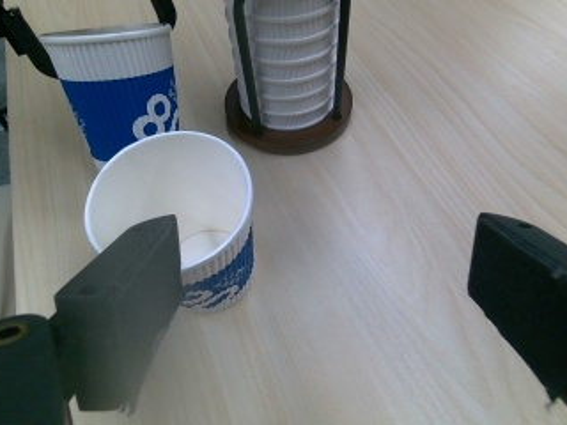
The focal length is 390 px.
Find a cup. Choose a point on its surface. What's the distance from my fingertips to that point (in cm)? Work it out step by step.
Where the fingertips would meet: pixel (322, 234), depth ≈ 11.2 cm
Cup: pixel (110, 61), depth ≈ 21.3 cm
Forward = object depth - fingertip depth = 21.3 - 11.2 = 10.1 cm
Right of the fingertips ≈ -11.0 cm
Down from the fingertips ≈ -9.1 cm
Total distance = √(forward² + right² + down²) = √(10.1² + (-11.0)² + (-9.1)²) = 17.5 cm
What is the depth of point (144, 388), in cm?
21.9
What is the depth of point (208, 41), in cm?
38.9
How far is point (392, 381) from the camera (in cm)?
21.6
